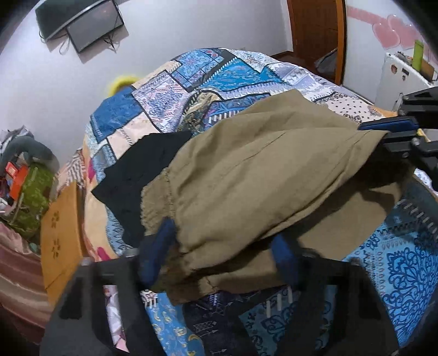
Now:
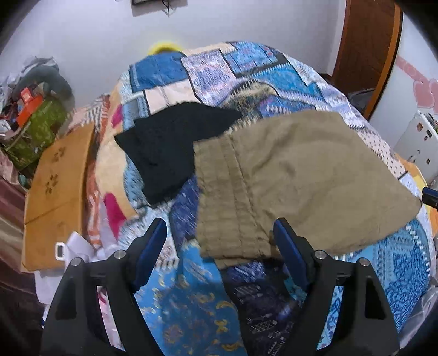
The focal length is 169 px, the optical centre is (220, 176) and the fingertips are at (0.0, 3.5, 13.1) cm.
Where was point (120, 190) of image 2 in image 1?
[106, 243]
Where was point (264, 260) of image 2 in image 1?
[217, 292]
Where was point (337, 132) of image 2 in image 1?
[293, 113]
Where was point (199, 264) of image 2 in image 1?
[168, 303]
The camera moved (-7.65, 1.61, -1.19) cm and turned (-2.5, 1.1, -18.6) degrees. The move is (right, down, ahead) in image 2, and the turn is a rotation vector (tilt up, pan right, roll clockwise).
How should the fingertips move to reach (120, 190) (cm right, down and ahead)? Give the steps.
In image 1: (106, 243)
Lens distortion: too large to triangulate
Depth by eye ~ 27.3 cm
Right of the camera ~ -18.7 cm
Down from the camera ~ 2.5 cm
Offset = (right, down, depth) - fingertips = (-18.7, 2.5, 27.3) - (0.0, 3.5, 13.1) = (-18.7, -1.0, 14.2) cm
Between the fingers? no
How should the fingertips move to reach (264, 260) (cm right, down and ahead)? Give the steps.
In image 1: (217, 292)
Lens distortion: too large to triangulate
Depth by eye ~ 13.6 cm
Right of the camera ~ 4.0 cm
Down from the camera ~ 7.6 cm
Offset = (right, down, depth) - fingertips = (4.0, 7.6, 13.6) - (0.0, 3.5, 13.1) = (4.0, 4.1, 0.5) cm
Between the fingers? no
